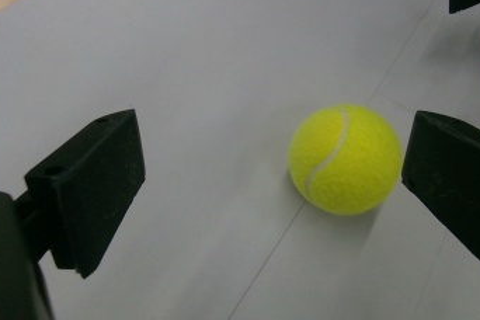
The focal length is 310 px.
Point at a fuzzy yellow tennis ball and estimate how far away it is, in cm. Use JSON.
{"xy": [345, 157], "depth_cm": 15.8}
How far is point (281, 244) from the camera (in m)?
0.195
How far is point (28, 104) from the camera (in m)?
0.223
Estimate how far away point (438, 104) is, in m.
0.256
